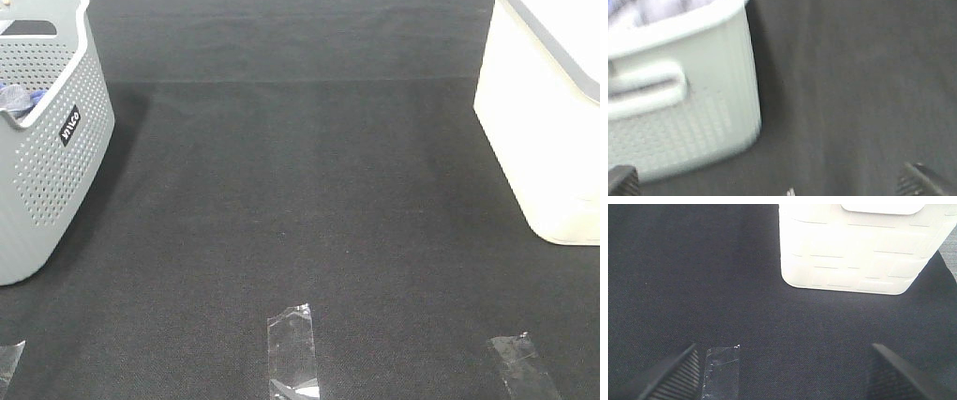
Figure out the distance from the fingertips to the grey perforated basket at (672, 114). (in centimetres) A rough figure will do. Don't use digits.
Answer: twenty-five centimetres
